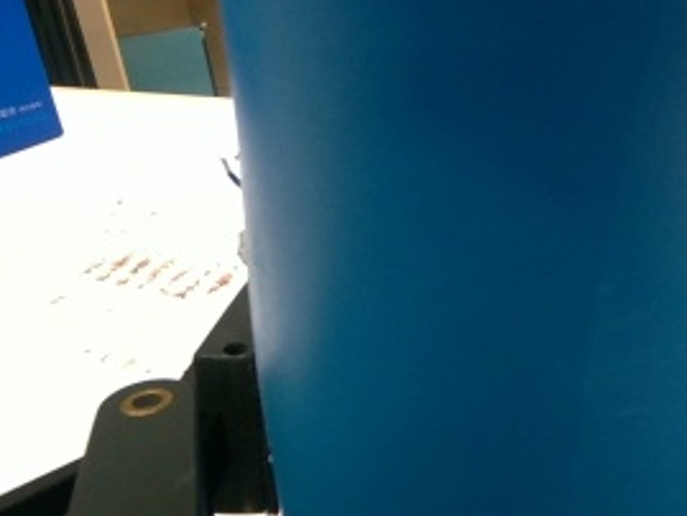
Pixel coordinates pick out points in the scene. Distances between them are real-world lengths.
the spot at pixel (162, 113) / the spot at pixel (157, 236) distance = 26 cm
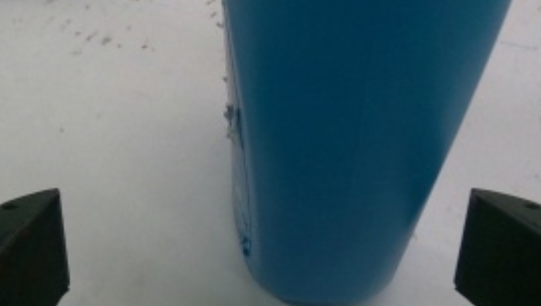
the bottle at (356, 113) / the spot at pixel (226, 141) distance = 10 cm
